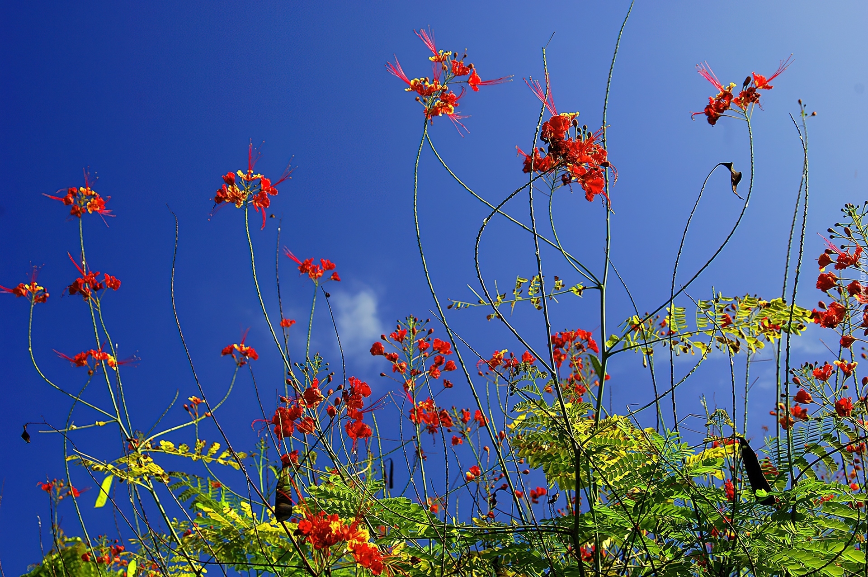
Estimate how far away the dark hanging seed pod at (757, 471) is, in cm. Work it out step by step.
Endpoints: (740, 437), (768, 505)
Physical size: about 24.7 cm
Size in pixels = sqrt((768 - 740)^2 + (505 - 437)^2) = 74 px
Focal length: about 570 px
Distance = focal length * physical size / size in pixels = 570 * 24.7 / 74 = 190.3 cm
